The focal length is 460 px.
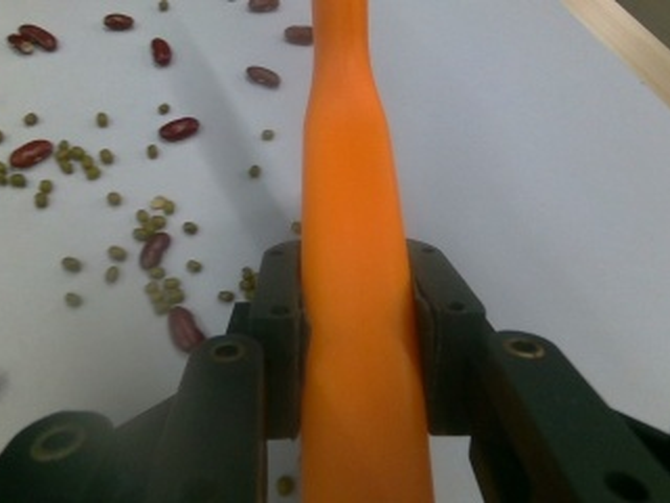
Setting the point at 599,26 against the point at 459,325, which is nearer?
the point at 459,325

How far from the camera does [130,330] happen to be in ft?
0.449

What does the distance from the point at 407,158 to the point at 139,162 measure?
0.111m

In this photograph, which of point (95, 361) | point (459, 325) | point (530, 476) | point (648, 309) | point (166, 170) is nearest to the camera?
point (530, 476)

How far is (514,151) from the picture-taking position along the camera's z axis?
0.219 metres

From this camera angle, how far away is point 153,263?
0.485 feet

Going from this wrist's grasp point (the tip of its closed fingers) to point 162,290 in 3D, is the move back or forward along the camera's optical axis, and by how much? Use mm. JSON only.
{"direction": "forward", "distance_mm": 32}

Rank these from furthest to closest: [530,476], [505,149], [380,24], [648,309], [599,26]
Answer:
1. [599,26]
2. [380,24]
3. [505,149]
4. [648,309]
5. [530,476]

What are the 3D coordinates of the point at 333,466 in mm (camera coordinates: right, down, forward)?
(0, 34, 71)

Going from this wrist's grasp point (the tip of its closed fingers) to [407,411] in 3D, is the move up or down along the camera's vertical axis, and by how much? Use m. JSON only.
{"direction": "down", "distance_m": 0.019}

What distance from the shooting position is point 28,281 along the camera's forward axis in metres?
0.137

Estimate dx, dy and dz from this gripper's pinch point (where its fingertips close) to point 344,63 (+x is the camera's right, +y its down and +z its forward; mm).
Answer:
(0, -44, -22)

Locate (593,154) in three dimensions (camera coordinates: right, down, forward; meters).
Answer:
(0.128, -0.048, 0.232)

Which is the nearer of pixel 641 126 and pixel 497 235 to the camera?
pixel 497 235

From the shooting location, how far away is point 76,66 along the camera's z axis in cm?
18.4

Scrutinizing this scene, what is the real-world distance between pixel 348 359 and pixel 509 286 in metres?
0.123

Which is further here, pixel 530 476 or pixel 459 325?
pixel 459 325

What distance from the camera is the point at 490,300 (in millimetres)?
175

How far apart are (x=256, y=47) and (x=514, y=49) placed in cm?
14.7

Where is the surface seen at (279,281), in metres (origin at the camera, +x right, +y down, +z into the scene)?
(-0.011, 0.006, 0.086)

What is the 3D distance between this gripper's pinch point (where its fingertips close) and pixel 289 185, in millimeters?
77

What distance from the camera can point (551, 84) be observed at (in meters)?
0.253

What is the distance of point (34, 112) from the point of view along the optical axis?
0.551 feet

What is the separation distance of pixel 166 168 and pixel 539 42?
0.750ft

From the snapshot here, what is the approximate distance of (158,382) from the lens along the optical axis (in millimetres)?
132
